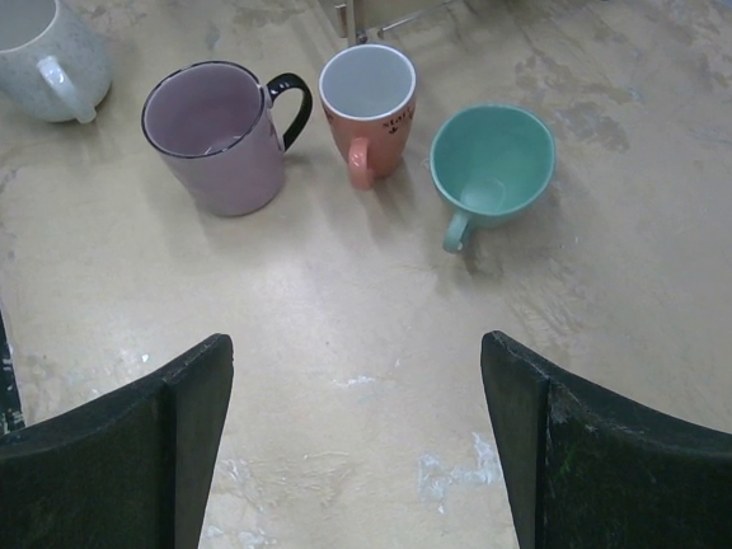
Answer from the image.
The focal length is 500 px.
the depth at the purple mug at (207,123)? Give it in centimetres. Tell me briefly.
Estimated at 40.5 cm.
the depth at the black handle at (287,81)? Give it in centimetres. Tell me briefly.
Estimated at 36.6 cm.
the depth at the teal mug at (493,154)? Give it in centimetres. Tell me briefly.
Estimated at 38.7 cm.
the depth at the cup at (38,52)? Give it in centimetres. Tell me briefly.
Estimated at 39.7 cm.
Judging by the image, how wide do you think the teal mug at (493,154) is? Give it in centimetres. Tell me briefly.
It's about 8.2 cm across.
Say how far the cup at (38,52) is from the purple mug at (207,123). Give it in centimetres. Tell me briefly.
My estimate is 14.6 cm.
